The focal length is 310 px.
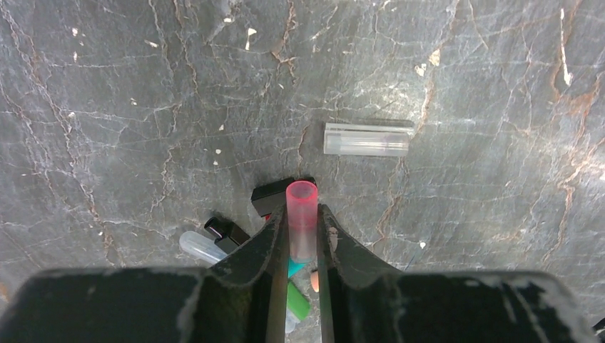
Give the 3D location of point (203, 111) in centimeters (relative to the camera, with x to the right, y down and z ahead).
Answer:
(-5.0, -2.9, 14.7)

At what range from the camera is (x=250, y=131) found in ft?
0.498

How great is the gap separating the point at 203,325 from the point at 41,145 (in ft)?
0.602

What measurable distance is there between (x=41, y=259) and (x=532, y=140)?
30.3 centimetres

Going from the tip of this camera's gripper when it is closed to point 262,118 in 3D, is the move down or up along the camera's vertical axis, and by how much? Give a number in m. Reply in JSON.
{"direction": "up", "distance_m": 0.044}

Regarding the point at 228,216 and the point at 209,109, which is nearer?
the point at 209,109

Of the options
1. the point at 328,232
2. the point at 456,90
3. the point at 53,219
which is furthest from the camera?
the point at 53,219

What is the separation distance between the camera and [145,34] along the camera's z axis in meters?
0.129

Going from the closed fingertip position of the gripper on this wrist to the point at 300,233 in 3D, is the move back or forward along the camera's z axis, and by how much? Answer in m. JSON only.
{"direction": "back", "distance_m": 0.025}

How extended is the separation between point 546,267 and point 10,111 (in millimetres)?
316

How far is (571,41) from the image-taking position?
126 mm

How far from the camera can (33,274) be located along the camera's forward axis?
0.699ft

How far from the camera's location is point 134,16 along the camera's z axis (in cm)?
12.6

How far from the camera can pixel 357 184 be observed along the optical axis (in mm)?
166

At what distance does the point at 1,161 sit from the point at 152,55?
111 millimetres

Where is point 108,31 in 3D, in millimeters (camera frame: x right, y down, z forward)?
(-84, -60, 129)

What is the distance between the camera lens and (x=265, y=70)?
0.136m

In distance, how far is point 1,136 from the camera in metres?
0.157

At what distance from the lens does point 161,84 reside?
0.140 meters

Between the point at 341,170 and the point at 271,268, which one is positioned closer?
the point at 271,268

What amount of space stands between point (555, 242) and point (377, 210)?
0.113 meters

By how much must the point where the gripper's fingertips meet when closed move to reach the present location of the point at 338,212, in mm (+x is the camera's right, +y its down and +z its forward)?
(20, 4, 28)

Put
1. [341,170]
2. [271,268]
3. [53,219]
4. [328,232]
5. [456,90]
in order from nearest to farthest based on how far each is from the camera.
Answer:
[271,268] → [328,232] → [456,90] → [341,170] → [53,219]

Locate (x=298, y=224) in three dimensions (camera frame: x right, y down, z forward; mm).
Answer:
(-3, 20, 122)

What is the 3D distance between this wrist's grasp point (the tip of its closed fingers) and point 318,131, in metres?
0.039

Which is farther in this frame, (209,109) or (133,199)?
(133,199)
